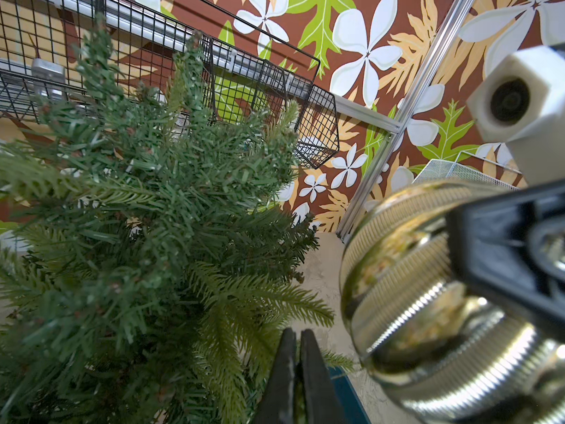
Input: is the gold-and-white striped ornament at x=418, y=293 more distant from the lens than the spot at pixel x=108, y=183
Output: Nope
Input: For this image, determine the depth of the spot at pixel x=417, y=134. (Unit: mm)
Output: About 670mm.
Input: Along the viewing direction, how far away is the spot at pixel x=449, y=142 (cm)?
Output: That's 59.6cm.
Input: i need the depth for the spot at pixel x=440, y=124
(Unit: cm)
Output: It's 61.8cm away.
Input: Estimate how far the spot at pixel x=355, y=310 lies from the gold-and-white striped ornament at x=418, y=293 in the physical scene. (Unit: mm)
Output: About 23mm apart.
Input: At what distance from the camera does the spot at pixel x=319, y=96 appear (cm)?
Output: Looks like 50.3cm.
